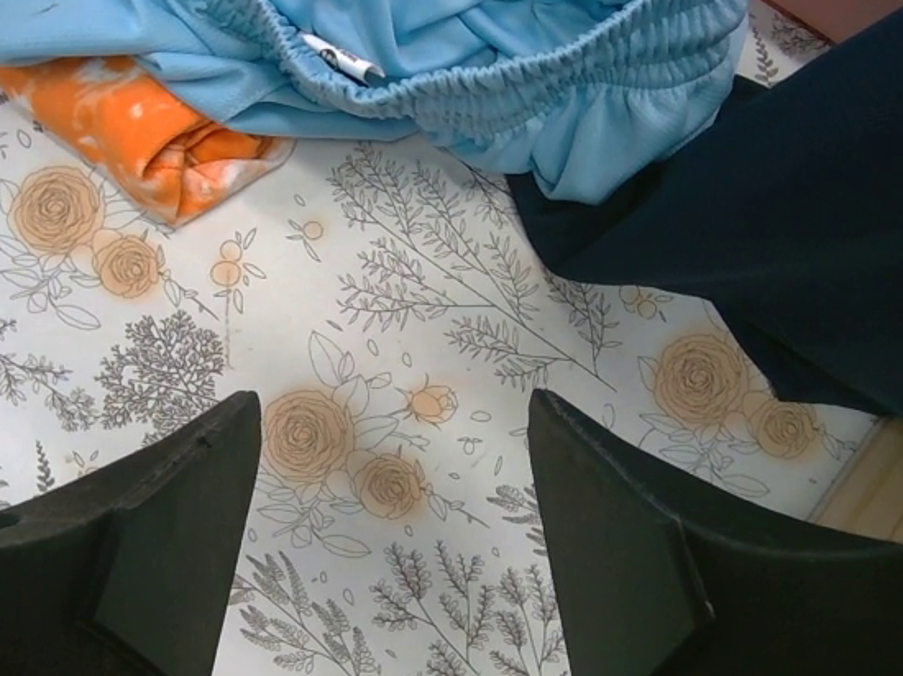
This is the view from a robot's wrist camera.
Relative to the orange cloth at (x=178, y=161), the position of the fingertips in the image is lower.
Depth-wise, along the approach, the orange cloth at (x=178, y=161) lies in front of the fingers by 13.0 cm.
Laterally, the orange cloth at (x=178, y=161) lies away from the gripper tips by 8.7 cm to the left.
